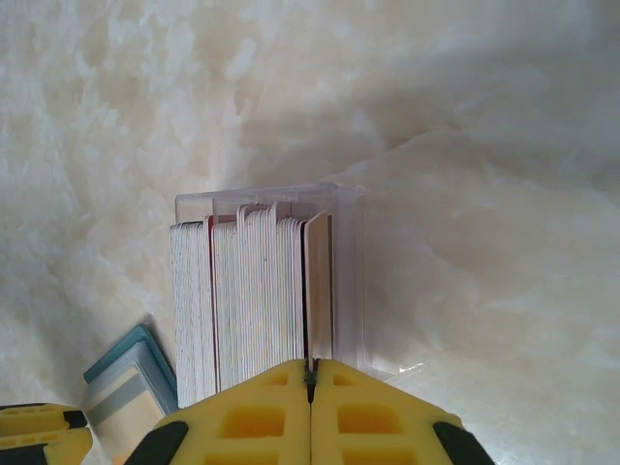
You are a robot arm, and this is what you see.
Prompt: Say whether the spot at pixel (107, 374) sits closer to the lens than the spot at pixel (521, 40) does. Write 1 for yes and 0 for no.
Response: 0

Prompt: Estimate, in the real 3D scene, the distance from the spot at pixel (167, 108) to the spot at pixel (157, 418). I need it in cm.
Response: 21.0 cm

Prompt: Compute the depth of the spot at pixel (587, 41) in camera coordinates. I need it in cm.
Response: 13.2 cm

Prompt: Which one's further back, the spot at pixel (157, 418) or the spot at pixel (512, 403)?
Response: the spot at pixel (157, 418)

